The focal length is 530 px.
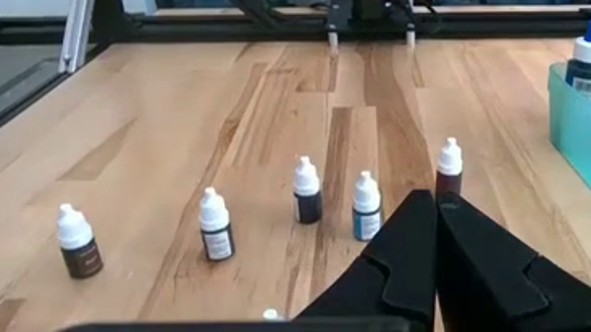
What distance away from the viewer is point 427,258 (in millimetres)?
72

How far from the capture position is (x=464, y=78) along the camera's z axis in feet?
1.90

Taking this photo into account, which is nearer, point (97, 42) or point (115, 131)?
point (115, 131)

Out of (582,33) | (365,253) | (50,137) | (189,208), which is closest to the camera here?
(365,253)

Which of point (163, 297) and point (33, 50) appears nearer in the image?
point (163, 297)

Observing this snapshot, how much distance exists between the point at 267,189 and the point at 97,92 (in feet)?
0.97

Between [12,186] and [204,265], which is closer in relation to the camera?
[204,265]

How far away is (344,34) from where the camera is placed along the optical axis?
0.71 m

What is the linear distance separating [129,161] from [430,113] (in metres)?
0.28

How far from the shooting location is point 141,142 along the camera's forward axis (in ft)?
1.65

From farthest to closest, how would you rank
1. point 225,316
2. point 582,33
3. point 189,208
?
point 582,33 > point 189,208 > point 225,316

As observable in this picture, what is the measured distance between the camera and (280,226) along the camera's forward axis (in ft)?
1.24

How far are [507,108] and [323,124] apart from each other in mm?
189

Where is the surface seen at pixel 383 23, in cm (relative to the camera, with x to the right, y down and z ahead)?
(12.3, -19.9, 70.8)

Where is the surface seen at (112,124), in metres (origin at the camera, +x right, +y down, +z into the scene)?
(-0.174, -0.041, 0.542)

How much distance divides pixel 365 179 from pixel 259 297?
0.10 m

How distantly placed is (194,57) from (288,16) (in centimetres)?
15.5

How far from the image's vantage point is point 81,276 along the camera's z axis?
1.149 feet

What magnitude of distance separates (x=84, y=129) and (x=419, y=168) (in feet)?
1.06

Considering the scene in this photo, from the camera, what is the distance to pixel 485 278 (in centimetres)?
6.5

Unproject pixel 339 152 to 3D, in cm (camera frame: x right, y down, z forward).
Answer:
(4.0, -1.2, 45.8)

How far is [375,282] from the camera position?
66 mm

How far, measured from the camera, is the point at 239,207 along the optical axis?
403 millimetres
